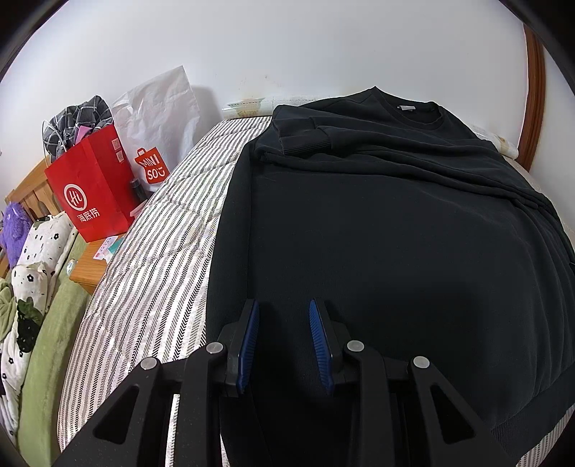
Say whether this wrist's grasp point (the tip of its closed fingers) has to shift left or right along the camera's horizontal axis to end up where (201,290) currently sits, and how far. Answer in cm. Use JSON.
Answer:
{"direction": "left", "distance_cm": 5.7}

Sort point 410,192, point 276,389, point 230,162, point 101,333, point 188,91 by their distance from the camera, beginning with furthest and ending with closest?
point 188,91
point 230,162
point 410,192
point 101,333
point 276,389

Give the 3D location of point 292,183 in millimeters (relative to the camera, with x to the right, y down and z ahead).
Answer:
(9, -66, 217)

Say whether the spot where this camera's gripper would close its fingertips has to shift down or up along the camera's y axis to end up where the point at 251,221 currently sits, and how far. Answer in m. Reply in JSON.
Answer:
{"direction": "up", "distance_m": 0.058}

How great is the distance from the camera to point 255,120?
16.91 inches

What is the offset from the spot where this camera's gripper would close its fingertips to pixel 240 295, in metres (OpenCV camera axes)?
(-0.026, -0.007, 0.001)

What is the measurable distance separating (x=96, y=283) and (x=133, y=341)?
16.79 inches

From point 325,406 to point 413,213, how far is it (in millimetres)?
166

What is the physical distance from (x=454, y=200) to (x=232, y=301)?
235 mm

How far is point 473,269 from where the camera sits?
127 mm

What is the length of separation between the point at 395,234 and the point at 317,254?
0.066 meters

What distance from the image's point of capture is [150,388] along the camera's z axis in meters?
0.053

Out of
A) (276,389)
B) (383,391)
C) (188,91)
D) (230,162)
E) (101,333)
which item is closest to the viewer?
(383,391)

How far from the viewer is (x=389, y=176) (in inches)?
8.42

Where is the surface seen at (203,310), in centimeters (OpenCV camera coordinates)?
(-5.2, 4.0, 13.5)

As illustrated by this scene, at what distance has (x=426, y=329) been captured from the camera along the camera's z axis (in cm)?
11.0

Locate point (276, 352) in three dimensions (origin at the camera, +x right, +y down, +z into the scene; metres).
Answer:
(-0.004, 0.057, 0.113)

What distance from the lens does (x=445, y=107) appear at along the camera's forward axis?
0.381 meters

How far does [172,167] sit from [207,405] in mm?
519

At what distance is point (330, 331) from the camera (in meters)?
0.088

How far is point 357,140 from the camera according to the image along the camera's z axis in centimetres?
23.1

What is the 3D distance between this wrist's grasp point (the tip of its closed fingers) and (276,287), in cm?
1.5

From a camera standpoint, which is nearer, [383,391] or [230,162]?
[383,391]

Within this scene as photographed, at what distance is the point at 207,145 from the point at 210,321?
1.090 feet

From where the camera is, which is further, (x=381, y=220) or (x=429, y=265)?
(x=381, y=220)

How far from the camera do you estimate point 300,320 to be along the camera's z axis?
0.410ft
